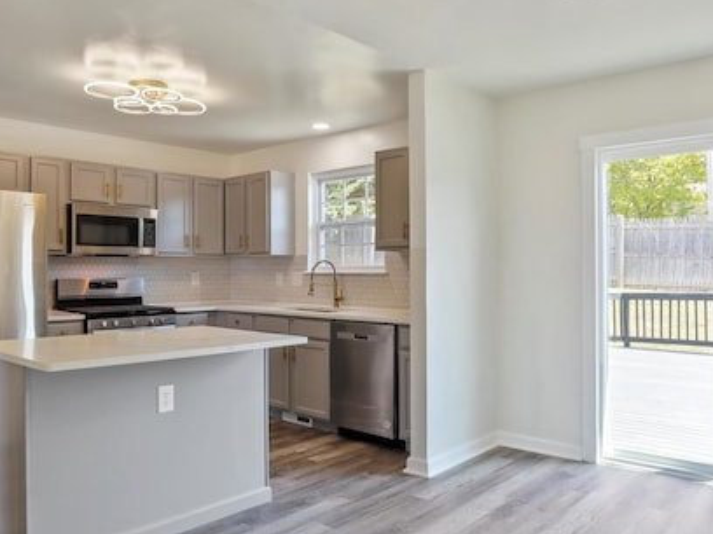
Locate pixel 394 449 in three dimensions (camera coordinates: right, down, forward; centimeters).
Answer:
(26, 127, 435)

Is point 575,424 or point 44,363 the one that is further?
point 575,424

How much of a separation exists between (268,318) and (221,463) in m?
2.10

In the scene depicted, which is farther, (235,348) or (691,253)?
(691,253)

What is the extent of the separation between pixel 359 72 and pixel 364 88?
1.08 ft

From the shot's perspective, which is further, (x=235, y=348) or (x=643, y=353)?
(x=643, y=353)

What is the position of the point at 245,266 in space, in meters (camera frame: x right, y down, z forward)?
(-1.14, -0.01, 6.47)

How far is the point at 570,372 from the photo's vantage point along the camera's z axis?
4.07m

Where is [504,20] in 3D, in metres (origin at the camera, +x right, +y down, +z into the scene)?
(0.72, -1.20, 3.03)

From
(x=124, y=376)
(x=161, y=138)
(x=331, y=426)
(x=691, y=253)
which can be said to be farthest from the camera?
(x=161, y=138)

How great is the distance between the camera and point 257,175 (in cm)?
587

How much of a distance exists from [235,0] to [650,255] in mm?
2805

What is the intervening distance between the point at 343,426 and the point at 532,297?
1657 millimetres

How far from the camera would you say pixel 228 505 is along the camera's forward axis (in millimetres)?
3149

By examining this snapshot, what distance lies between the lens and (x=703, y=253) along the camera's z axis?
3642 mm

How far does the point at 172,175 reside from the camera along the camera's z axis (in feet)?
19.1

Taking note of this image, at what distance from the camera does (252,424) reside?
330cm

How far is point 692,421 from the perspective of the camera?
12.2ft

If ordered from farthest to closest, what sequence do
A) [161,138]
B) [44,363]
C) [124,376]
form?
[161,138] > [124,376] > [44,363]

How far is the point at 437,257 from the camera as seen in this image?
3.86 meters

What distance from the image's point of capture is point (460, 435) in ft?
13.2

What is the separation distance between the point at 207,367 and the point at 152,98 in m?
1.87

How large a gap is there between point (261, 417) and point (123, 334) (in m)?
0.85
